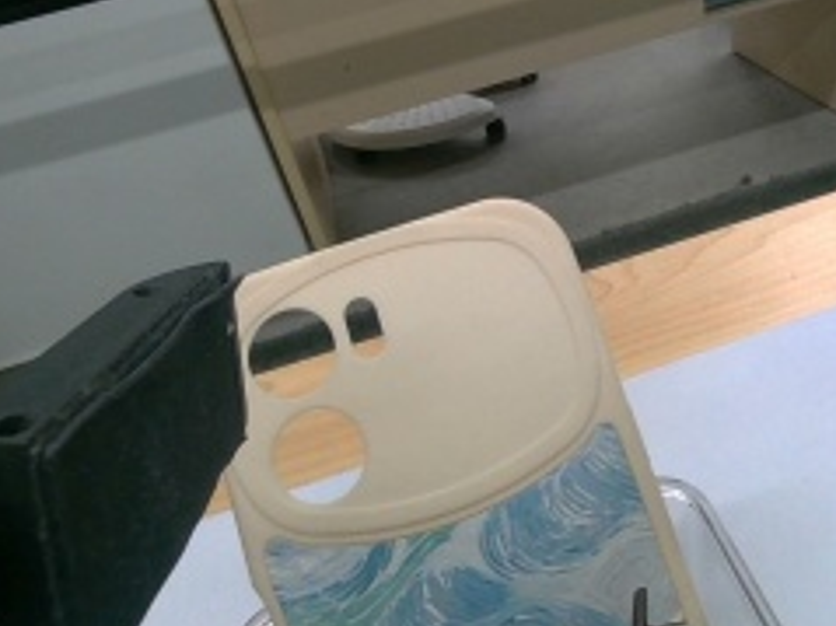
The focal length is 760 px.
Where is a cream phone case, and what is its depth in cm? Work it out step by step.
Pixel: (487, 554)
Edge pixels: (247, 548), (632, 420)
Size in pixels = sqrt((632 - 247)**2 + (548 - 420)**2) = 406 px
True size ~ 8.2 cm
Depth = focal length * true size / size in pixels = 760 * 8.2 / 406 = 15.3 cm
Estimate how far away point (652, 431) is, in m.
0.269
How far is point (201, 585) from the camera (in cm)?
25.9
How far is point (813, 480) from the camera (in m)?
0.240
